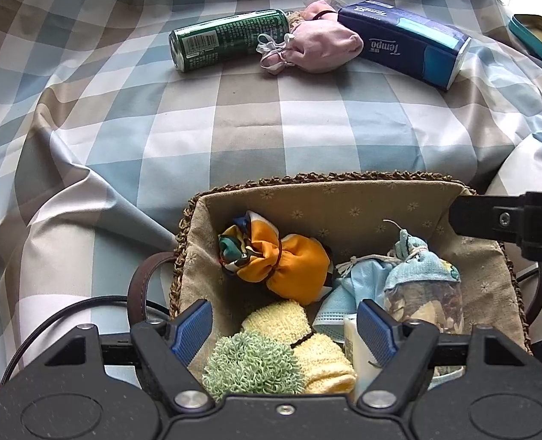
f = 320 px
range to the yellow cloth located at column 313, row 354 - 0.200 m
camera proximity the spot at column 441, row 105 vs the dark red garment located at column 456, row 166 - no dark red garment in view
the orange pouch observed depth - 0.233 m
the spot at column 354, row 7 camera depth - 0.336 m
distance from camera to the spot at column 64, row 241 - 0.197 m
